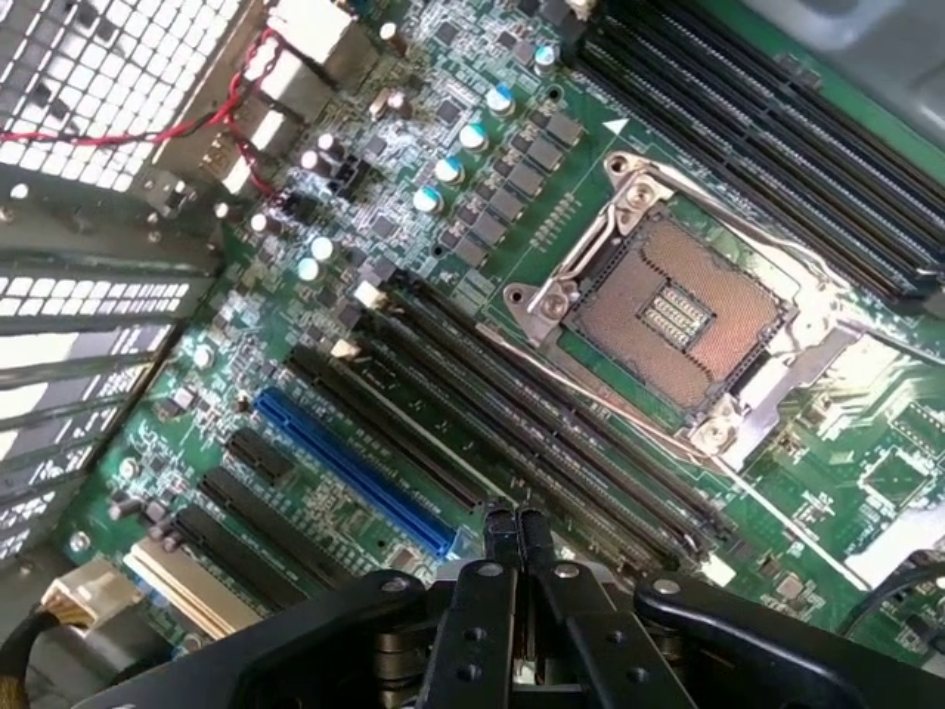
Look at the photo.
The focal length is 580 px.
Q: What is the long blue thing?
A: An expansion slot
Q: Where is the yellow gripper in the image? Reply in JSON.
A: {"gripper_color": "black", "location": "bottom center", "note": "the gripper is black, not yellow"}
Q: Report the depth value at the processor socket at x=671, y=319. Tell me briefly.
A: Maybe 200mm.
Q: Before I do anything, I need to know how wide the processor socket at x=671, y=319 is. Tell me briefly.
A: 87mm wide.
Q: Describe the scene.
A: A robot gripper is held over a green computer motherboard inside a metal case. The board has an exposed processor socket, rows of dark slots on either side of it, and several expansion slots. Perforated metal panels and some cables are visible around the edges.
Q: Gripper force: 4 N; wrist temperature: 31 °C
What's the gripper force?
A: The gripper force is 4 N.
